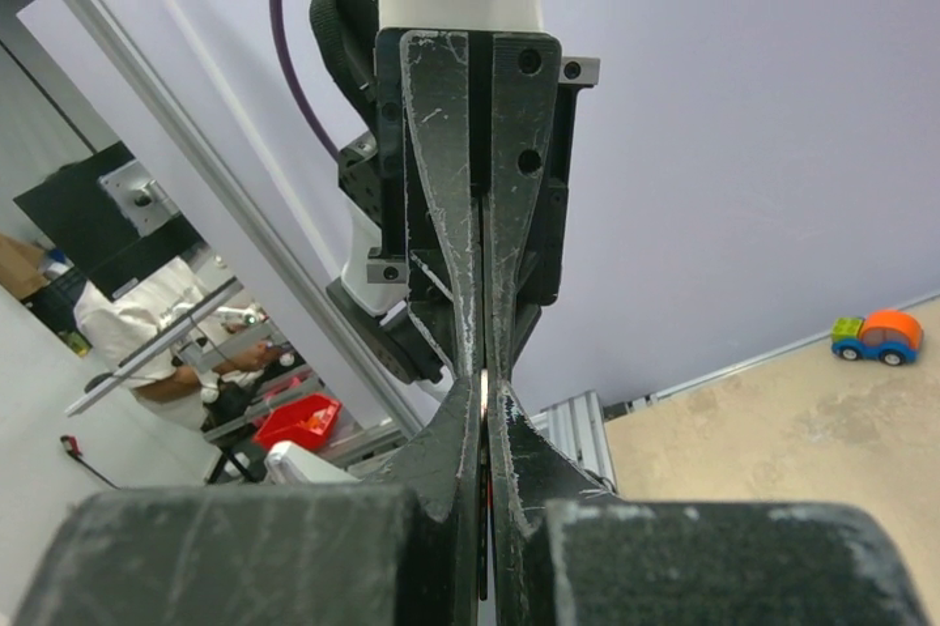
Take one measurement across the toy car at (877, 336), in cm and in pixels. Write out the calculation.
True size ≈ 6.1 cm
Endpoints: (877, 311), (877, 358)
Size in the image = 358 - 311 = 47 px
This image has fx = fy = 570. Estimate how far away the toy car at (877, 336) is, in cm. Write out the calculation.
Depth = focal length * true size / size in the image = 570 * 6.1 / 47 = 74.0 cm
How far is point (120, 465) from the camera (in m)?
2.612
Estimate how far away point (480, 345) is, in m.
0.161
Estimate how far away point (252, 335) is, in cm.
119.4
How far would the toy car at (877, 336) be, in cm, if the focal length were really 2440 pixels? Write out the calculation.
Depth = focal length * true size / size in the image = 2440 * 6.1 / 47 = 316.7 cm
